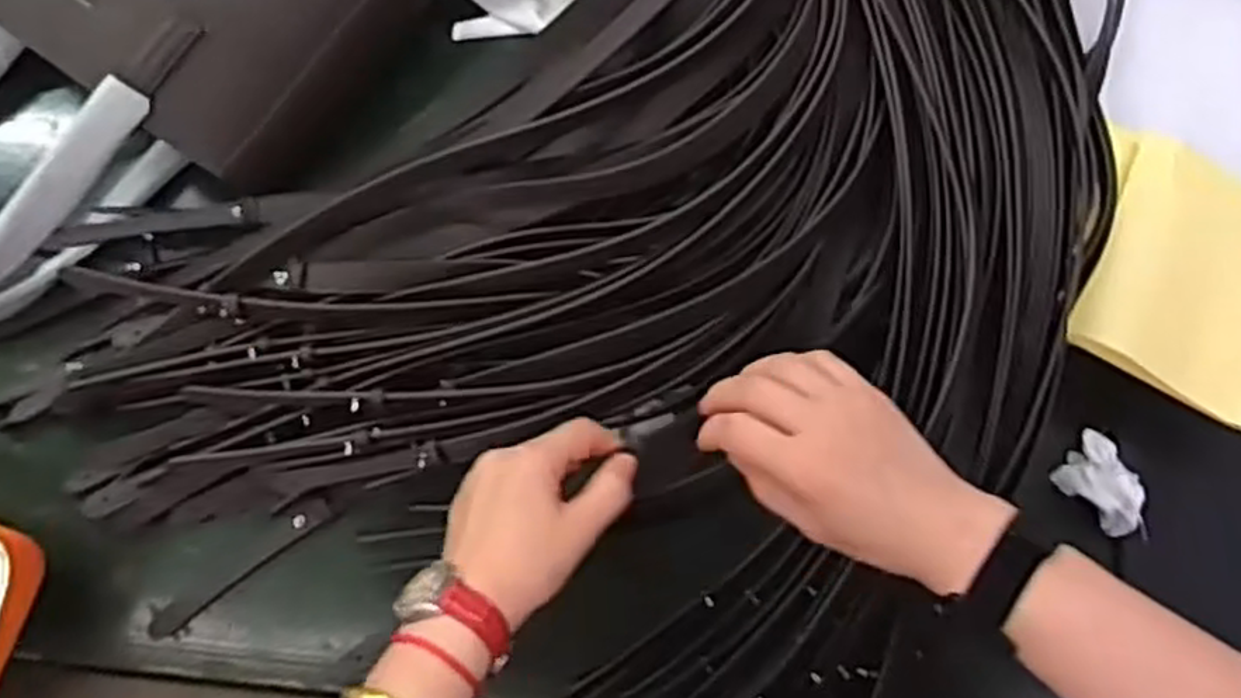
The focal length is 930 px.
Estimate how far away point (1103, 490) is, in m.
0.588
